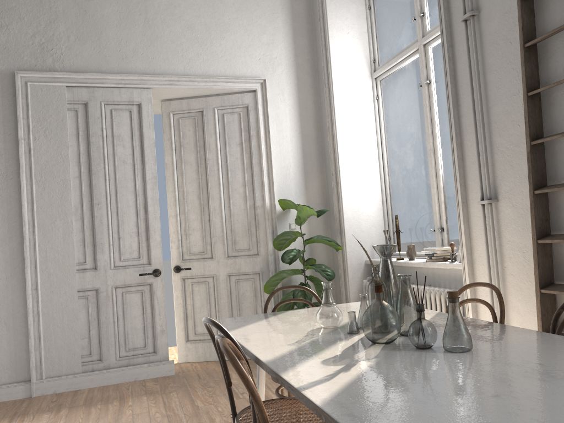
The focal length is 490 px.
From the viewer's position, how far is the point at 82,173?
4621mm

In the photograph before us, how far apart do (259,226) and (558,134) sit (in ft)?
10.5

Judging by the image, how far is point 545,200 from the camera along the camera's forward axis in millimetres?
2565

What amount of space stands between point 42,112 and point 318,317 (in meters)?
3.54

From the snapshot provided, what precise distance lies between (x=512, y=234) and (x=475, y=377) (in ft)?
5.40

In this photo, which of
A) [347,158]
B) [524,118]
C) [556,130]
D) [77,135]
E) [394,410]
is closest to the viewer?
[394,410]

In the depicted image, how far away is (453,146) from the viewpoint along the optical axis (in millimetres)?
3282

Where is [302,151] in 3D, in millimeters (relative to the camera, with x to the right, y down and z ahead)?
(224, -699, 5293)

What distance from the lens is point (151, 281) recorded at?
474 centimetres

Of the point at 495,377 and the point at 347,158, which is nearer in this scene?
the point at 495,377

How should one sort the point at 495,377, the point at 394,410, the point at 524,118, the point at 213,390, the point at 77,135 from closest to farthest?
the point at 394,410, the point at 495,377, the point at 524,118, the point at 213,390, the point at 77,135

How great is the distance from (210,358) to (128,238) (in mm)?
1533

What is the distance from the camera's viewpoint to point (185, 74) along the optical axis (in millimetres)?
4957

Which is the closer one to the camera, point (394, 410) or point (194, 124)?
point (394, 410)

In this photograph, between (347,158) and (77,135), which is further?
(347,158)

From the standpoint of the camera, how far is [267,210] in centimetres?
512

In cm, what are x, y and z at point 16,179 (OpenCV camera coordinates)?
(-240, -32, 442)

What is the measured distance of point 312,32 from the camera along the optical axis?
5.43 meters

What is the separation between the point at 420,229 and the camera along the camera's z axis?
15.1ft

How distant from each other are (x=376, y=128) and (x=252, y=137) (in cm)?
132

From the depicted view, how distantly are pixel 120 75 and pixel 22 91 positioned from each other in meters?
0.88

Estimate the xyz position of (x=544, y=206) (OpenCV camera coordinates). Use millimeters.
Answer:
(1376, -47, 2561)

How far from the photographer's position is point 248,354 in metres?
2.03
